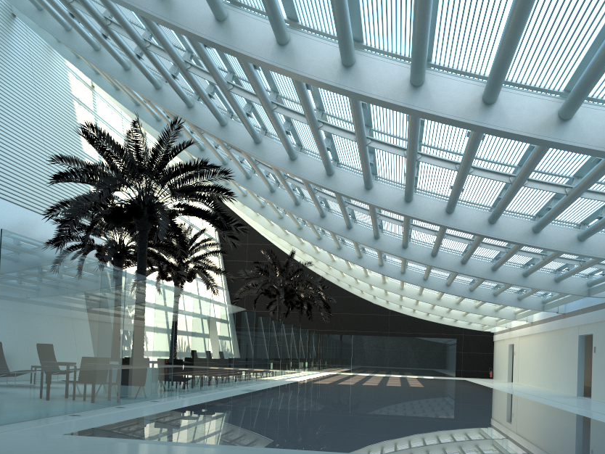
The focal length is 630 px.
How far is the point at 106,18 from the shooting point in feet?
43.7

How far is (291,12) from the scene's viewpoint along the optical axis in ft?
29.7

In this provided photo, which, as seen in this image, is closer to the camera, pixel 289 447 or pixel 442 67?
pixel 289 447

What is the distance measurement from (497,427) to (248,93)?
305 inches

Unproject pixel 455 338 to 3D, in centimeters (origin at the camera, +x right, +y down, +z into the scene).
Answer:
(1067, 773, 4361)

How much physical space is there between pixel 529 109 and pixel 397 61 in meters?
1.84

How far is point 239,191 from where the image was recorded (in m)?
28.2

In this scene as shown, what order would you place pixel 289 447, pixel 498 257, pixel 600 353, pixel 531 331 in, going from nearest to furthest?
pixel 289 447 < pixel 498 257 < pixel 600 353 < pixel 531 331

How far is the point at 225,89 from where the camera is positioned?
12.6 m

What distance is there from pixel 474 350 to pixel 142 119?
2953 cm

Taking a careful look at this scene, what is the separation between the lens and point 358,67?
8.89m

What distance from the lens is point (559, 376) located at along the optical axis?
83.4 feet

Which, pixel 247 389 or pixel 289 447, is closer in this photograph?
pixel 289 447

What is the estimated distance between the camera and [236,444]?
7.67 m

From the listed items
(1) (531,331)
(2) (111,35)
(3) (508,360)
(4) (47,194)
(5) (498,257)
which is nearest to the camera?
(2) (111,35)

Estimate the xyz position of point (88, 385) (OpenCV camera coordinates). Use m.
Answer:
(-3.71, 2.73, 10.66)

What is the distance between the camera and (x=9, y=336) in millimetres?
8531

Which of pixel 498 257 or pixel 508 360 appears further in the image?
pixel 508 360

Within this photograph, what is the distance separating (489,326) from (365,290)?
335 inches

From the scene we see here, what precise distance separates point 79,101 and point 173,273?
8.32 m

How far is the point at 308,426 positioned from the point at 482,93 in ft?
18.3

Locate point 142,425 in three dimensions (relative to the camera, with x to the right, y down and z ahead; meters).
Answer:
(-2.43, 2.98, 9.21)

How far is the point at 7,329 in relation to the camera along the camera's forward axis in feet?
27.9
